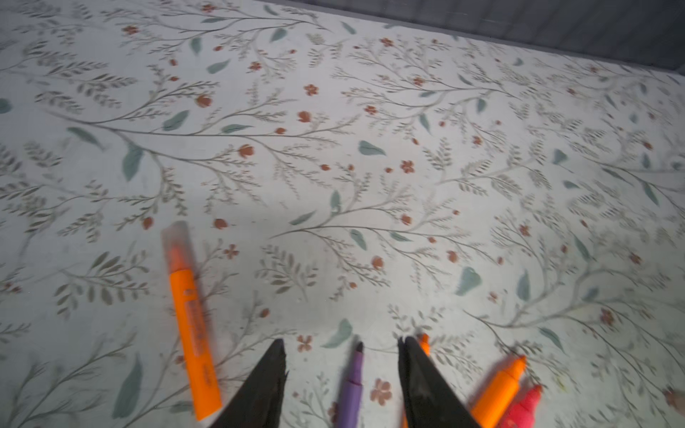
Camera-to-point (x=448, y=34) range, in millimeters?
377 millimetres

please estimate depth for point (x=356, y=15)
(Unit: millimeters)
371 millimetres

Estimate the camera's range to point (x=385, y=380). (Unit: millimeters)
188 millimetres

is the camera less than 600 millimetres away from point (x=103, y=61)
yes

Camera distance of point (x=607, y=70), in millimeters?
415 millimetres

